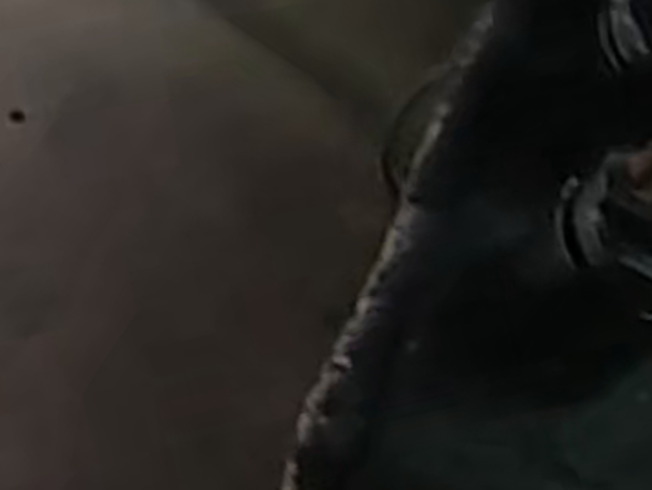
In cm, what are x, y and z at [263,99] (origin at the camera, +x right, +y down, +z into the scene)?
(-6.9, -16.2, 151.6)

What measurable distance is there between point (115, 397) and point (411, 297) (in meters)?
0.982

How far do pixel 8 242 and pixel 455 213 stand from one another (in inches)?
43.03

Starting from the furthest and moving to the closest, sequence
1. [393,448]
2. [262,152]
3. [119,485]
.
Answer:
[262,152] → [119,485] → [393,448]

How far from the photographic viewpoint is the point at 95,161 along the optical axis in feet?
4.942

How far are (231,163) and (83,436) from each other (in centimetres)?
34.7

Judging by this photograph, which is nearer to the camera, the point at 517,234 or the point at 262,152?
the point at 517,234

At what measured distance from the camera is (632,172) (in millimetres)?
353

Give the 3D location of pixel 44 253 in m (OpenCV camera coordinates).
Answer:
(-0.302, 0.009, 1.450)

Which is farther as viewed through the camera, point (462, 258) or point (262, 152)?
point (262, 152)

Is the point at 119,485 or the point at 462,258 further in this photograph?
the point at 119,485

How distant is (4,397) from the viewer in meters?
1.358

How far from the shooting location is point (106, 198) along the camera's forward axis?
4.875ft

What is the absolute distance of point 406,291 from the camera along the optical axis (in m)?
0.418

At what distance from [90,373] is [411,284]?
0.998m

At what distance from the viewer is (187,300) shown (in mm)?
1409

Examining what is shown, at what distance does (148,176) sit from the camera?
1.497m

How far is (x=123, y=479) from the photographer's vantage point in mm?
1302

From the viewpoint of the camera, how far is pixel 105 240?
146.1 centimetres

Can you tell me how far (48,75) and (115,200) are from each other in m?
0.192

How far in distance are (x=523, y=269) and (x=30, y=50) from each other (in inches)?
49.41

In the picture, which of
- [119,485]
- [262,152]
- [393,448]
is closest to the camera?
[393,448]

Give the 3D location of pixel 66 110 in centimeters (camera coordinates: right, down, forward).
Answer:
(-29.5, -15.3, 154.3)
